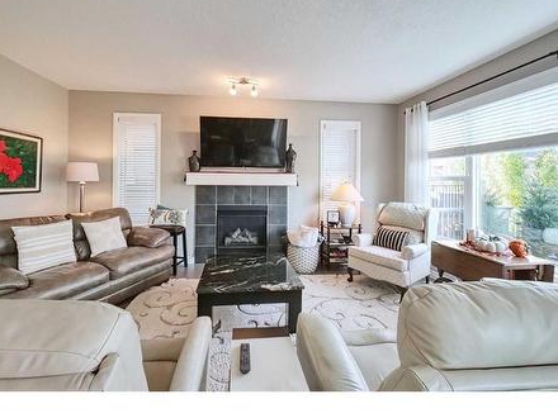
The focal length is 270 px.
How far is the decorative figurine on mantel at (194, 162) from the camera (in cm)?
406.6
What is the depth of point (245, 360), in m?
1.173
